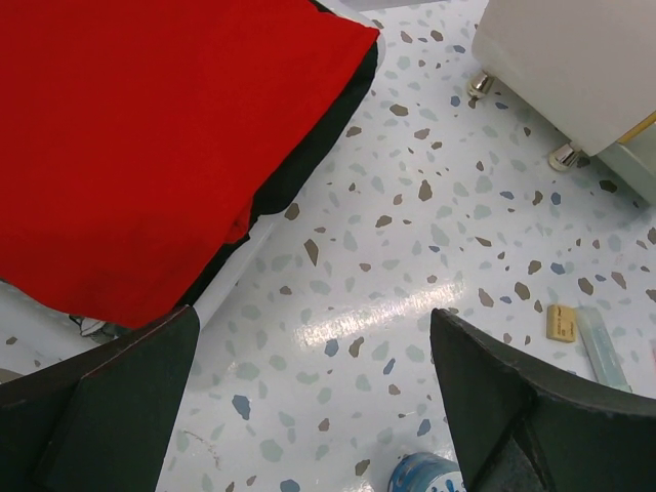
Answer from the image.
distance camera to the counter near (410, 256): 39.1 centimetres
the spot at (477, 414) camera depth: 10.1 centimetres
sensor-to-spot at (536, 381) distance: 8.0 centimetres
